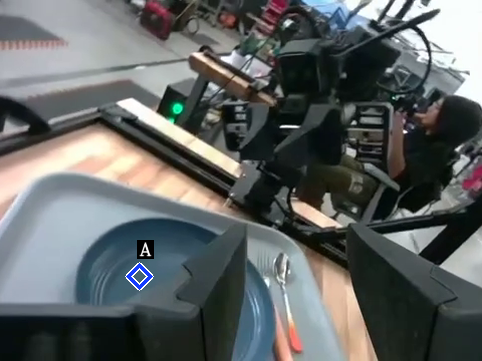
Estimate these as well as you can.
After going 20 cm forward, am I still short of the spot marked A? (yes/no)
yes
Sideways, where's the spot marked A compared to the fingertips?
left by 18.2 cm
